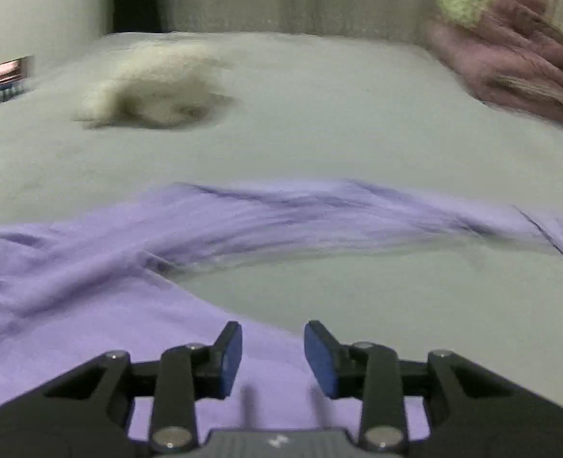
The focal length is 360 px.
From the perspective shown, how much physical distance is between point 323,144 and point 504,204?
0.727 feet

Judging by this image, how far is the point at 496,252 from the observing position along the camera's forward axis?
269 mm

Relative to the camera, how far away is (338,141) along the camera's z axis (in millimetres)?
425

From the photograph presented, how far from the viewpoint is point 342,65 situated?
0.79 m

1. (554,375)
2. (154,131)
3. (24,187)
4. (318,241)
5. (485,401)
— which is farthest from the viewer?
(154,131)

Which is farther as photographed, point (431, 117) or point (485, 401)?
point (431, 117)

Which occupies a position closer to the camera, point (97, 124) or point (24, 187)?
point (24, 187)

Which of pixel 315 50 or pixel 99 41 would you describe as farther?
pixel 99 41

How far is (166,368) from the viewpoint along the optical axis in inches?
3.16

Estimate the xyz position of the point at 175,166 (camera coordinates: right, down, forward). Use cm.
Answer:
(-11.4, -6.8, 37.0)

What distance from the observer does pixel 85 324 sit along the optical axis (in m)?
0.20

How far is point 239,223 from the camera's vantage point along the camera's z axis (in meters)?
0.29

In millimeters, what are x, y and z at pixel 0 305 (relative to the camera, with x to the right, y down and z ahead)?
(-216, 56, 206)

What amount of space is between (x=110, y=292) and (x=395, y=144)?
0.36 meters

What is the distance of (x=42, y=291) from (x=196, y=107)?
1.102 feet

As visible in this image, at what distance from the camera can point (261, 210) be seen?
307 mm

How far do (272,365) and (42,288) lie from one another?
0.18 m

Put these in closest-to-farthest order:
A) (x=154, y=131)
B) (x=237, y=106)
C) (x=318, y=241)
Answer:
1. (x=318, y=241)
2. (x=154, y=131)
3. (x=237, y=106)

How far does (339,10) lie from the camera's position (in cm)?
193.6

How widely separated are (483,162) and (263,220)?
30.9 cm

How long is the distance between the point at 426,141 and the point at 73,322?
448 mm

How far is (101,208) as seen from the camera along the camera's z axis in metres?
0.31

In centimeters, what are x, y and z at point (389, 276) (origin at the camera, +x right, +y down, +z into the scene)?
(7.8, 3.4, 24.6)
